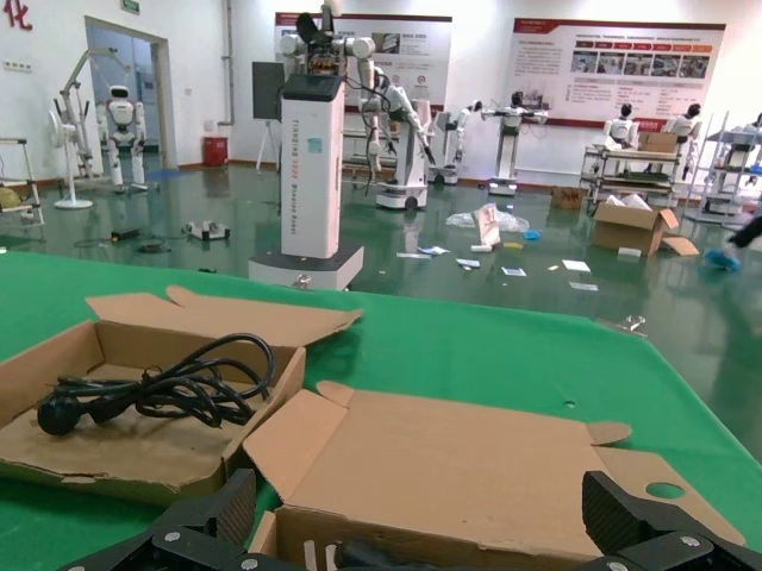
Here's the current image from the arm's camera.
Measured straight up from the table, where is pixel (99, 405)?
3.0 cm.
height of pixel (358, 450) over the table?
3.2 cm.
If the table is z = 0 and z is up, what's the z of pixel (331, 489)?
4.8 cm.
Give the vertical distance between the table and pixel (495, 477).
2.9 cm.
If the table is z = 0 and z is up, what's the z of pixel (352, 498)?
4.9 cm.
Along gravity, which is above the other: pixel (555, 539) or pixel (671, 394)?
Pixel (555, 539).
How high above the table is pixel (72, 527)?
0.0 cm.
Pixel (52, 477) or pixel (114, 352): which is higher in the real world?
Pixel (52, 477).
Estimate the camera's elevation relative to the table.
28.7 cm.
